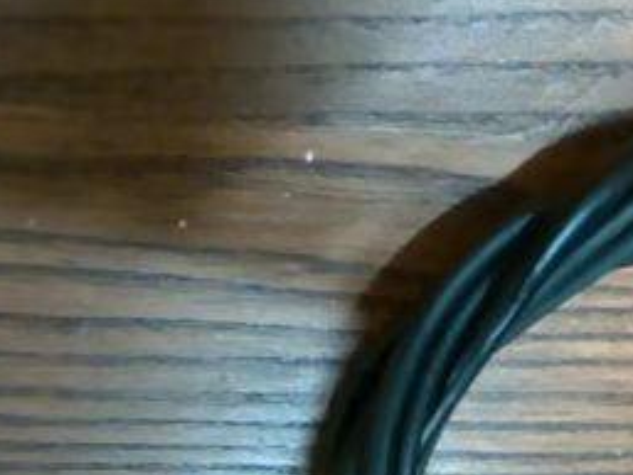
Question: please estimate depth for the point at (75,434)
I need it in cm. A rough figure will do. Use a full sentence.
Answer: The camera is separated from the point at (75,434) by 12 cm.

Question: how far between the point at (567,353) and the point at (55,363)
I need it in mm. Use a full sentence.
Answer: Going straight from the point at (567,353) to the point at (55,363) covers 77 mm.

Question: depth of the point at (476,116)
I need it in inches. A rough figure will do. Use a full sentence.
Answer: Relative to the camera, the point at (476,116) sits at a depth of 4 in.

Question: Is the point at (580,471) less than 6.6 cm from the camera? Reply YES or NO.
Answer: NO

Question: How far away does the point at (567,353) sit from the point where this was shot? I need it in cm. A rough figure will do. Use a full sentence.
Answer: From the lens, the point at (567,353) is about 12 cm away.

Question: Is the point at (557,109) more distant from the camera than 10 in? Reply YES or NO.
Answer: NO

